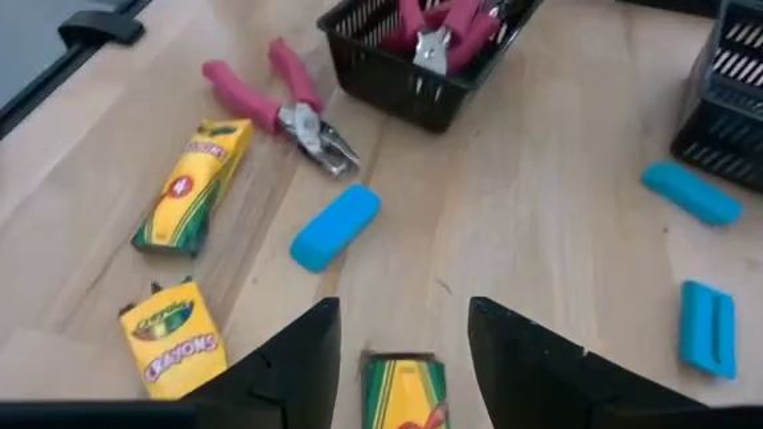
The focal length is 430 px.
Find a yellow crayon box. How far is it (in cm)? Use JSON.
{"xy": [400, 405], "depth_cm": 18.1}
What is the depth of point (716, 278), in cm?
25.3
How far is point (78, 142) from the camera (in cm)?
27.2
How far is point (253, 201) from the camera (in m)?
0.256
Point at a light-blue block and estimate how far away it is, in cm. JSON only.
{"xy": [333, 227], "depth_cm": 23.7}
